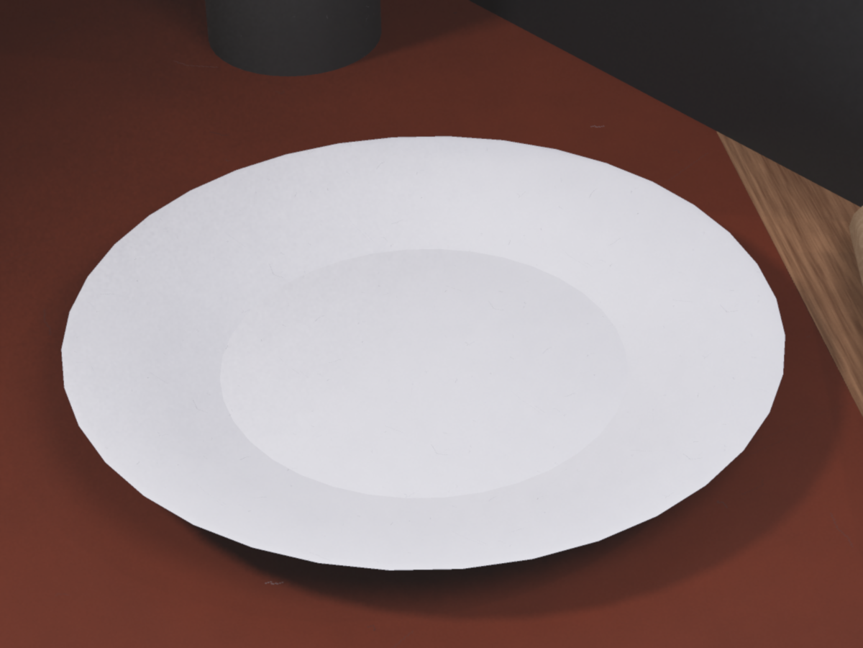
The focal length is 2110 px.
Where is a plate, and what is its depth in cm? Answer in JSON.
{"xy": [423, 353], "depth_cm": 73.4}
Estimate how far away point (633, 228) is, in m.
0.77
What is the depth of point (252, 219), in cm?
78.4
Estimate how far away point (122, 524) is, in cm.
67.1
